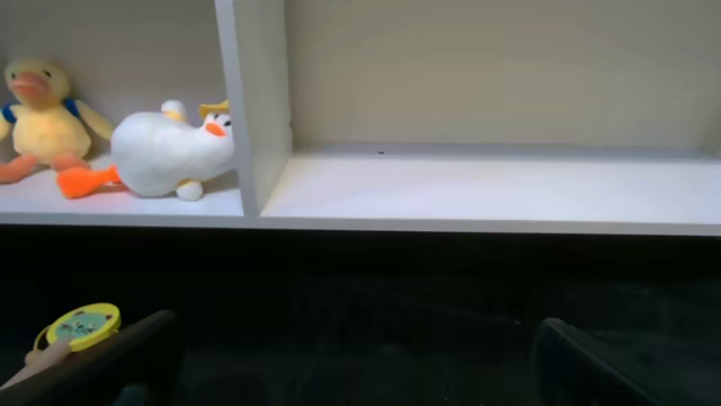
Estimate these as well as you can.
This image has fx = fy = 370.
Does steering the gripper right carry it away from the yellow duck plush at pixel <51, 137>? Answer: Yep.
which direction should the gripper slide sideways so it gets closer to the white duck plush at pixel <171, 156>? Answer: left
